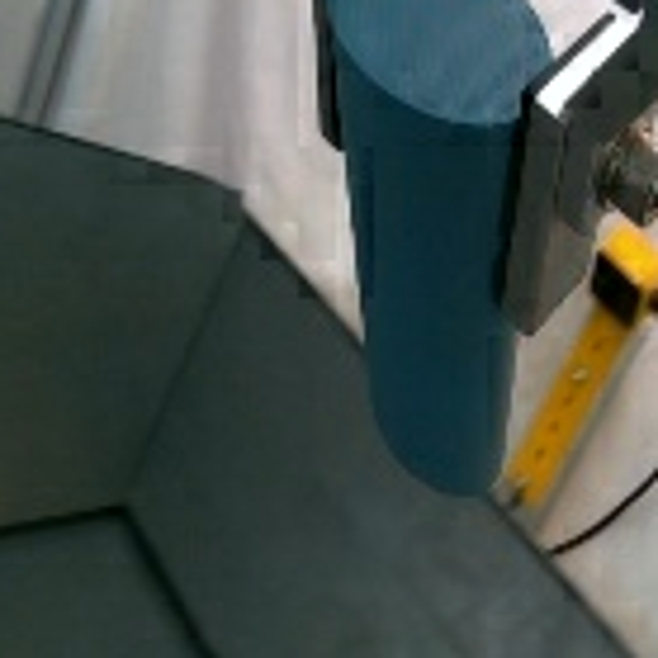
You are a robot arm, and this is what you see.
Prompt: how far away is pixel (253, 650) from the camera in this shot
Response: Pixel (253, 650) sits about 508 millimeters away.

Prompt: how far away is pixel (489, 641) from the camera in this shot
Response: Pixel (489, 641) sits about 488 millimeters away.

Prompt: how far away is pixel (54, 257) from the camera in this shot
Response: Pixel (54, 257) sits about 542 millimeters away.

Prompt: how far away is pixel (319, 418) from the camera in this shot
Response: Pixel (319, 418) sits about 581 millimeters away.

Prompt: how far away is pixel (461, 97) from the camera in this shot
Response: Pixel (461, 97) sits about 113 millimeters away.

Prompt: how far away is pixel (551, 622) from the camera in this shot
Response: Pixel (551, 622) sits about 489 millimeters away.

